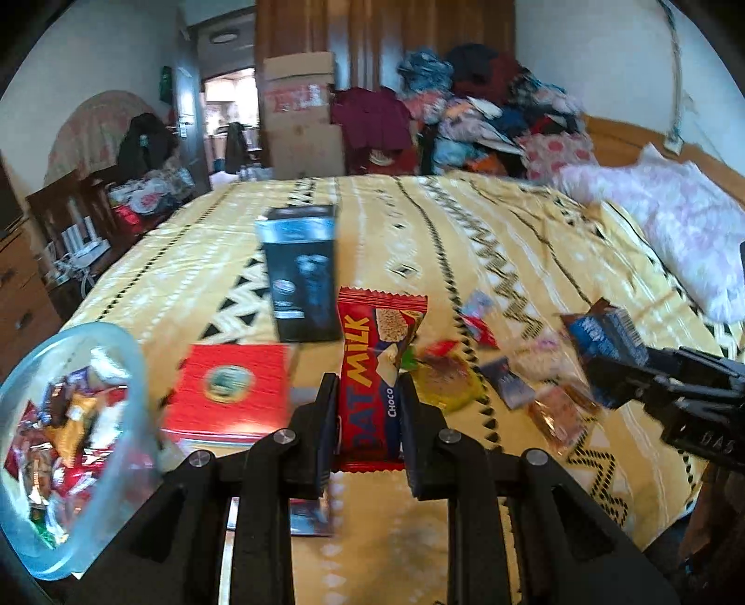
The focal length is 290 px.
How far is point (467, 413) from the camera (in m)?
0.32
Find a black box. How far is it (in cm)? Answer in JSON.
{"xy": [303, 275], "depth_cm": 36.0}
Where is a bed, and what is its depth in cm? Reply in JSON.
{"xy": [536, 261], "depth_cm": 61.4}
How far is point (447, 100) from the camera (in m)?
1.31
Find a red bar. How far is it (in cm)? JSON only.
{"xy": [373, 373], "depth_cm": 11.1}
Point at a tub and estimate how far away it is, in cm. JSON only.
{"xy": [135, 373], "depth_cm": 21.7}
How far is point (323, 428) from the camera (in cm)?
8.4
